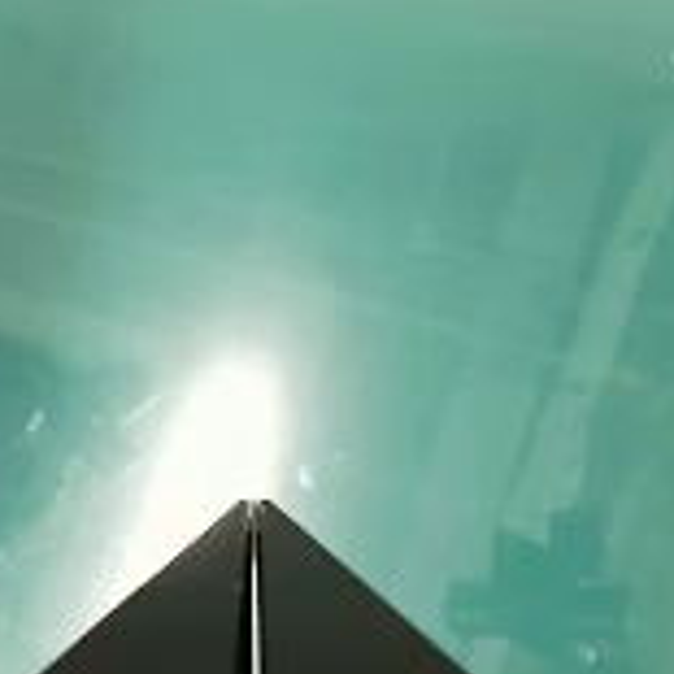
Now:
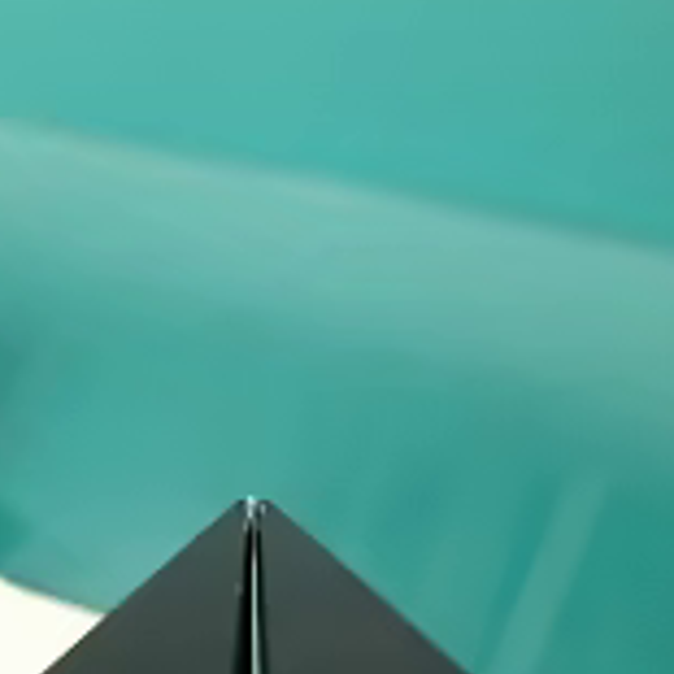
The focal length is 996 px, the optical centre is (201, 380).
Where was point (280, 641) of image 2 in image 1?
on the gripper
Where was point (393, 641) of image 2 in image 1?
on the gripper
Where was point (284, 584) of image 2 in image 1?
on the gripper
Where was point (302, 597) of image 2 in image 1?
on the gripper
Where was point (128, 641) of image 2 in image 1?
on the gripper
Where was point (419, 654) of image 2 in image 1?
on the gripper
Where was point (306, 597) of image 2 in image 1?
on the gripper
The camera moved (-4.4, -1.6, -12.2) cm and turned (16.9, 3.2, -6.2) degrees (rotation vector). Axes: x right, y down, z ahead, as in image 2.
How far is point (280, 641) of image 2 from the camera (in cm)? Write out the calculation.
Same point in image 1: it moves with the camera, so can't triangulate
Depth ≈ 11.4 cm
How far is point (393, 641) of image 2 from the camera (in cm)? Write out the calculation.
Same point in image 1: it moves with the camera, so can't triangulate
Depth ≈ 11.4 cm
